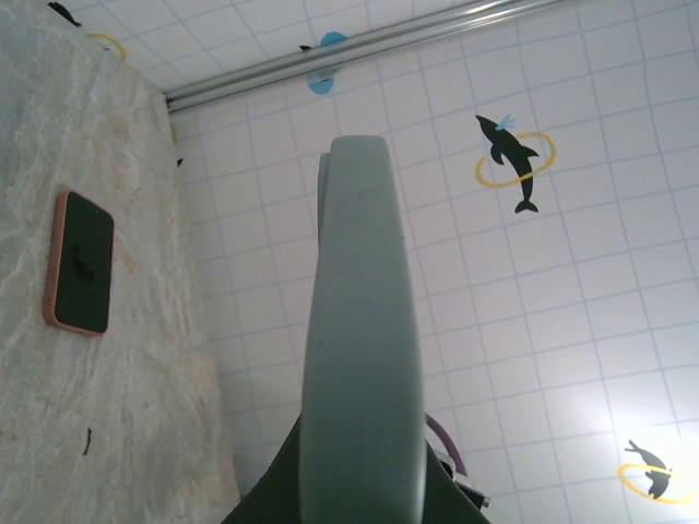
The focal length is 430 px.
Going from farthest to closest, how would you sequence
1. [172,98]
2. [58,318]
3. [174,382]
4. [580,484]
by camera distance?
[172,98] > [580,484] > [174,382] > [58,318]

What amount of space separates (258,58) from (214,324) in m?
0.475

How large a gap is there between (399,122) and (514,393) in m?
0.502

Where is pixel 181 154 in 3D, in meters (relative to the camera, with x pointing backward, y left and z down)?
(-0.797, 0.311, -0.205)

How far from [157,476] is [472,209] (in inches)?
23.68

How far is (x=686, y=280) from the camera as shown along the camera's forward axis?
68.2 centimetres

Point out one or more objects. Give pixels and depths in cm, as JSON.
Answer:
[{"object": "phone case", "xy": [81, 264], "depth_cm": 44.1}]

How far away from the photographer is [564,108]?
2.333ft

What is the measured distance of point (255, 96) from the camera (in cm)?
78.1

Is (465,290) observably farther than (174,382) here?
Yes

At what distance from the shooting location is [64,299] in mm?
410

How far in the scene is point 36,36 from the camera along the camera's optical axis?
46.6cm

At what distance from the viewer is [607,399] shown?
69.5 cm

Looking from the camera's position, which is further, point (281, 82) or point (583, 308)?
point (281, 82)

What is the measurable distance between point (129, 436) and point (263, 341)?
1.031 ft

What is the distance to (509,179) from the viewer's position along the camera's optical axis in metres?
0.721

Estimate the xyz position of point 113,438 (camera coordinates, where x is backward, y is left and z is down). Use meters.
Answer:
(-0.447, 0.248, 0.184)

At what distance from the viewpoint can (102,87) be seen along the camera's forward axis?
1.840ft
